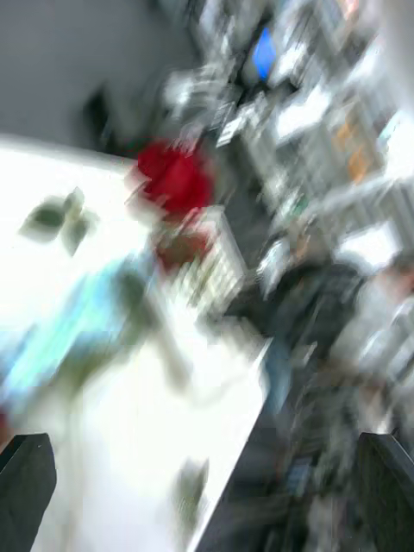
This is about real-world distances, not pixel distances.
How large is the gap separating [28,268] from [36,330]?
0.305 ft

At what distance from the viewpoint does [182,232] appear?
0.737m

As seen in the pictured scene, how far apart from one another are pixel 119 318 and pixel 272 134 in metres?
2.690

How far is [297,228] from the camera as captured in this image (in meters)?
2.995

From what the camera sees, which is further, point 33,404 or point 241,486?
point 241,486

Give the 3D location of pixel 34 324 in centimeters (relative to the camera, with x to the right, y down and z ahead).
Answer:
(-23.5, 6.7, 46.4)

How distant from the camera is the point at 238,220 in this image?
3.527 metres

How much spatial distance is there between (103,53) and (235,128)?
4.622ft

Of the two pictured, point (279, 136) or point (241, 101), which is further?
point (279, 136)

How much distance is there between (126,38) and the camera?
3049 millimetres

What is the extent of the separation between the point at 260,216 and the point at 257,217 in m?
0.035

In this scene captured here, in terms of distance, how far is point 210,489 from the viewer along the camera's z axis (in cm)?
66.5

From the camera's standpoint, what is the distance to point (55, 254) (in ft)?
1.777

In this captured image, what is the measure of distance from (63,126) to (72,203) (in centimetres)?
155.8

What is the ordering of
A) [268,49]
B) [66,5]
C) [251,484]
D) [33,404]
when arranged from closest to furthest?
[33,404] → [251,484] → [268,49] → [66,5]

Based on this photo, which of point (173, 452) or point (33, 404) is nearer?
point (33, 404)

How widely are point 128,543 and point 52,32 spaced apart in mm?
2653

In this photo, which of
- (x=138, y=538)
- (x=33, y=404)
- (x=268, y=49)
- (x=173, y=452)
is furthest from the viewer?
(x=268, y=49)

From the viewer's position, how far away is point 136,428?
21.96 inches

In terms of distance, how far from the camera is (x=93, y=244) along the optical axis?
630 mm

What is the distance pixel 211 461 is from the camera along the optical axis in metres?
0.703

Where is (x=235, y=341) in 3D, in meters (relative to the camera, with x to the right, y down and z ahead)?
(0.083, 0.181, 0.943)

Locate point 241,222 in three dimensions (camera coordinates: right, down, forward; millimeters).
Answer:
(374, -556, 3535)
